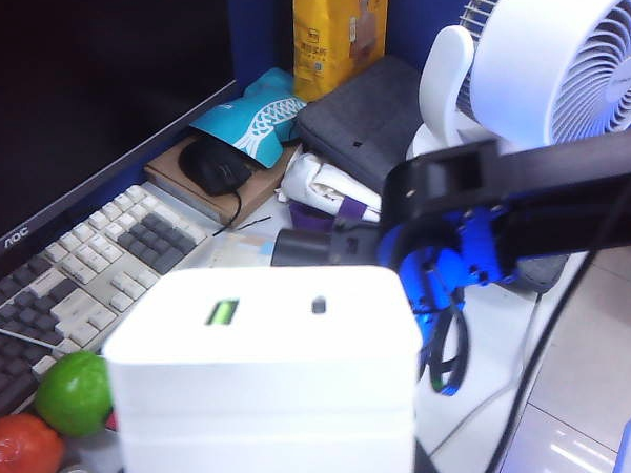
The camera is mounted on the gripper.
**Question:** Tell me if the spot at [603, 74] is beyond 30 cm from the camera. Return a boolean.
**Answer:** true

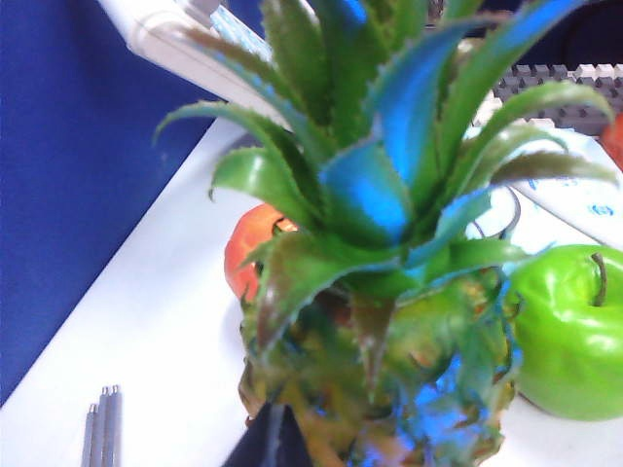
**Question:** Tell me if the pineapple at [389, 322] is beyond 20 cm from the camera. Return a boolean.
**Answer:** false

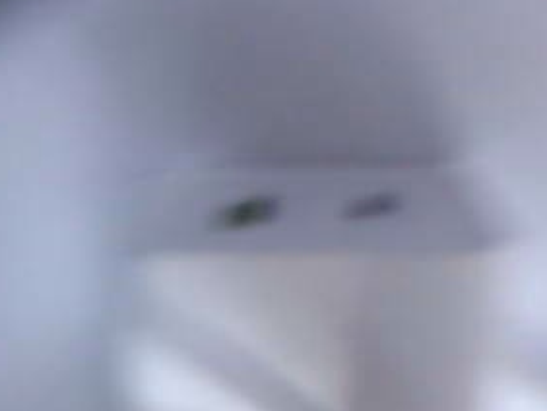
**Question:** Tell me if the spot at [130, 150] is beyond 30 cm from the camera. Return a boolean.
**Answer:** false

